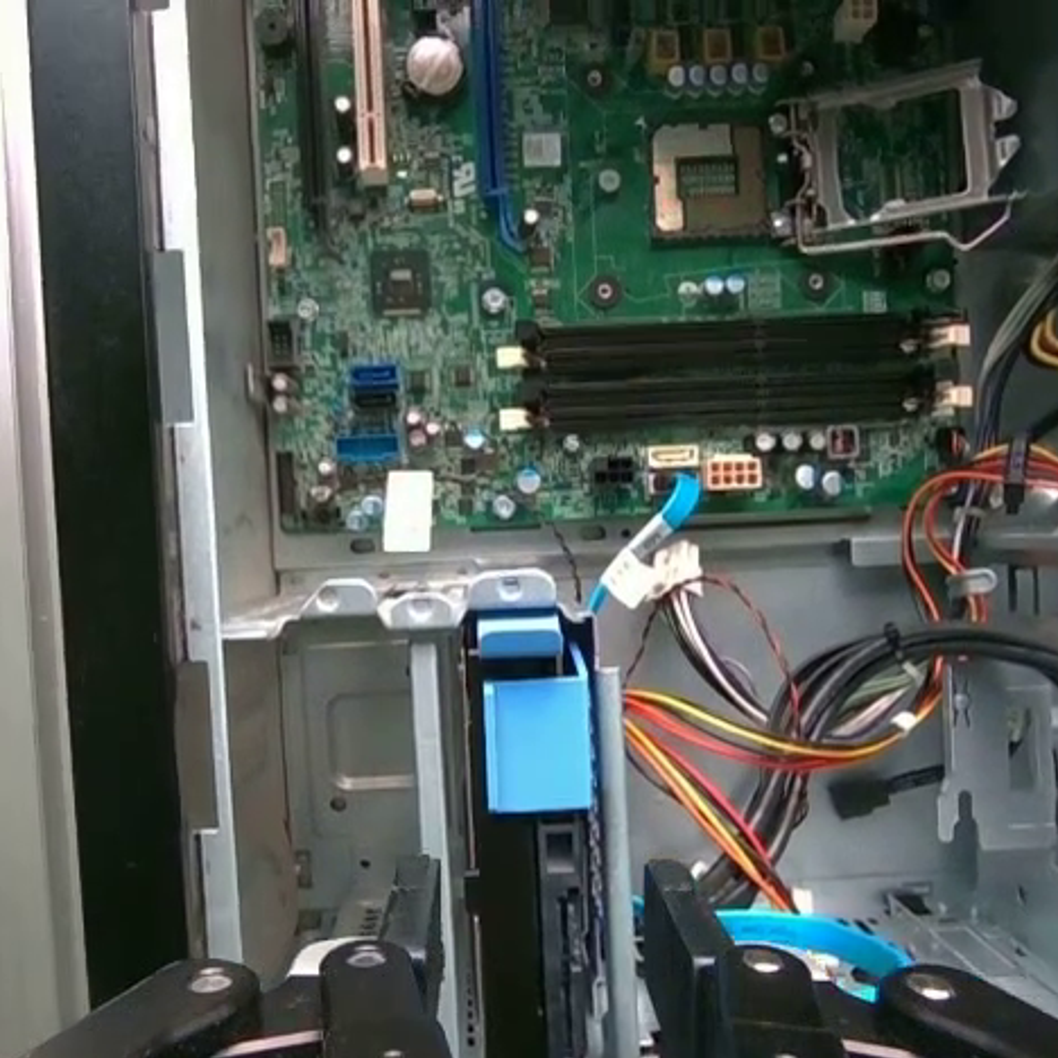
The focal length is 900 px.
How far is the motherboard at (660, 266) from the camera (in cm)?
31.6
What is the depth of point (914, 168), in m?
0.307
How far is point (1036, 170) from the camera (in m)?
0.280
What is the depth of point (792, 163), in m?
0.311
